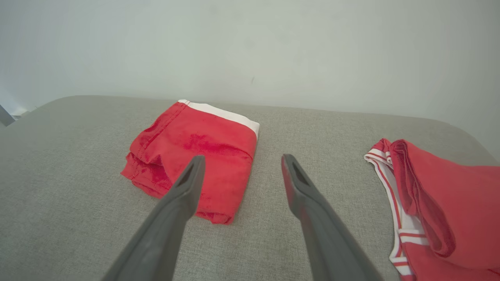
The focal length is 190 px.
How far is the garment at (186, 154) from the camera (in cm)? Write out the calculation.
Actual size ≈ 15.6 cm
Edges: (136, 137), (249, 177)
Apparent size = √((249 - 136)² + (177 - 137)²) = 120 px
Depth = focal length × actual size / apparent size = 190 × 15.6 / 120 = 24.7 cm
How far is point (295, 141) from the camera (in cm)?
31.9
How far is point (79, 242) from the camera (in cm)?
21.4
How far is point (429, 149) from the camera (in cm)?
30.6
